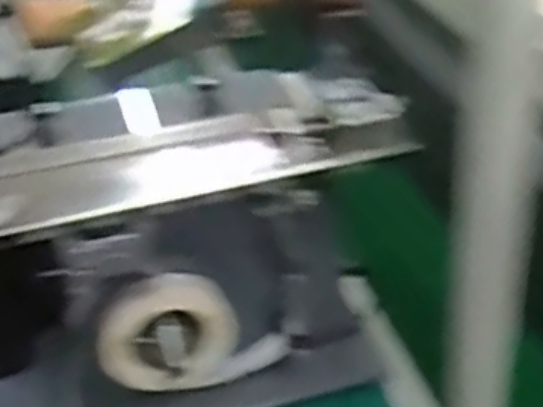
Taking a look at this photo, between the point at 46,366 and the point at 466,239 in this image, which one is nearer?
the point at 466,239

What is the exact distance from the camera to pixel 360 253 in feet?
3.449

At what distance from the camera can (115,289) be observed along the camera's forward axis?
0.847m

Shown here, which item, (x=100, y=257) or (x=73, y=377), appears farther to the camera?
(x=73, y=377)

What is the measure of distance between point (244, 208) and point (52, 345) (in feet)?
0.819

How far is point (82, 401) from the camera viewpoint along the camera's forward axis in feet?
3.040

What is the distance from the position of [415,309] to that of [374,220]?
0.447ft

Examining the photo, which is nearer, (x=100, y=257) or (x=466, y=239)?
(x=466, y=239)

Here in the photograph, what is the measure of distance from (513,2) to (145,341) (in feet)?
1.654

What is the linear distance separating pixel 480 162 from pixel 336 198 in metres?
0.254

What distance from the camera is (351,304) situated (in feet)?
3.301

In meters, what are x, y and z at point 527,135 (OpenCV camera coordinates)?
(0.183, -0.049, 0.604)

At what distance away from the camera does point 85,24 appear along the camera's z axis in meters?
1.053

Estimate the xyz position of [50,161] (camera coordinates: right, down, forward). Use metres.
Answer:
(-0.205, -0.039, 0.828)

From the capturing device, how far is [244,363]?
946mm

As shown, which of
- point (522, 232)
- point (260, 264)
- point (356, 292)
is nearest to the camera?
point (522, 232)

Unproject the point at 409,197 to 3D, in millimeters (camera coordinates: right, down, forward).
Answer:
(167, -7, 1037)

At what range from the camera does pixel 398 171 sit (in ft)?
3.336

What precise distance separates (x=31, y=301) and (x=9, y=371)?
13.5 cm

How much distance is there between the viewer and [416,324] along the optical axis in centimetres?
105.8

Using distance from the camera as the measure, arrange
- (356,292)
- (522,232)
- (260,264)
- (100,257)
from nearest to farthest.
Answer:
(522,232) < (100,257) < (260,264) < (356,292)

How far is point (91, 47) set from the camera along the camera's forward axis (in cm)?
105.3

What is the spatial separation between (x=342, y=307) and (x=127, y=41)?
0.414m
